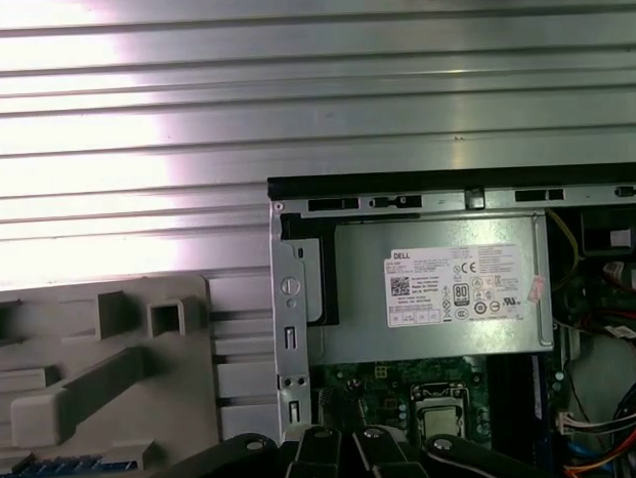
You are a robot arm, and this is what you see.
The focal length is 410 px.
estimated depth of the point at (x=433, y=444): 10.7 centimeters.
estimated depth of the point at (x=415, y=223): 22.6 centimeters.
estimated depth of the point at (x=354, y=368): 36.0 centimeters.
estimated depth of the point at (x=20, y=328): 36.3 centimeters.
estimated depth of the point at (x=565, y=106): 39.6 centimeters.
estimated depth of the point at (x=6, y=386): 35.1 centimeters.
